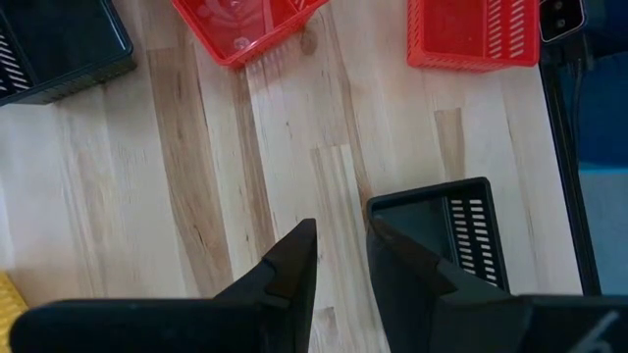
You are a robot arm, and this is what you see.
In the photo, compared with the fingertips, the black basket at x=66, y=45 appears higher.
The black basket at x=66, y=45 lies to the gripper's left.
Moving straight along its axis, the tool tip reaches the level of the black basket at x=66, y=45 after 20.9 cm.
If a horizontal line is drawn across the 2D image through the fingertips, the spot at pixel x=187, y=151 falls above it.
